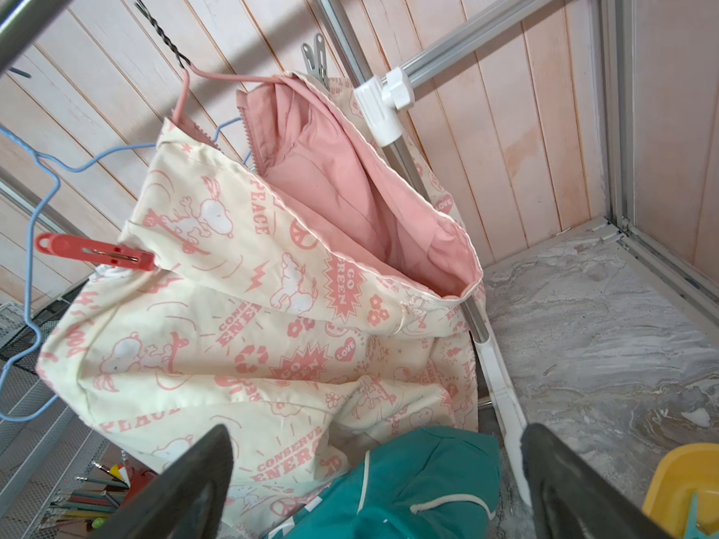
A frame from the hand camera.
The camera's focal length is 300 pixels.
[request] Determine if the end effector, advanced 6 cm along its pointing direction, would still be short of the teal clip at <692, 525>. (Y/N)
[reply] Y
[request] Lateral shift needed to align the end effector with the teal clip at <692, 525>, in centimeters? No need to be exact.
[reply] 28 to the right
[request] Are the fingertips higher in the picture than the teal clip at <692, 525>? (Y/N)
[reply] Y
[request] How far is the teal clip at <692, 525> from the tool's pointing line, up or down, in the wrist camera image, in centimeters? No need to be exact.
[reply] 23 down
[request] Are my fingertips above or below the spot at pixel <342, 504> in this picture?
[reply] above
